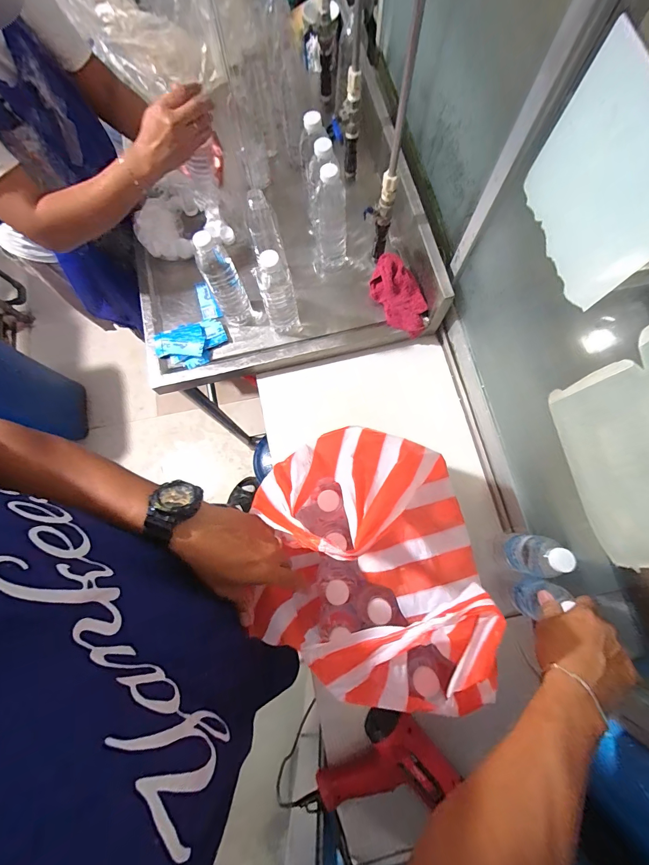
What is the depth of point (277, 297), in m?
0.63
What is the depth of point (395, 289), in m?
0.70
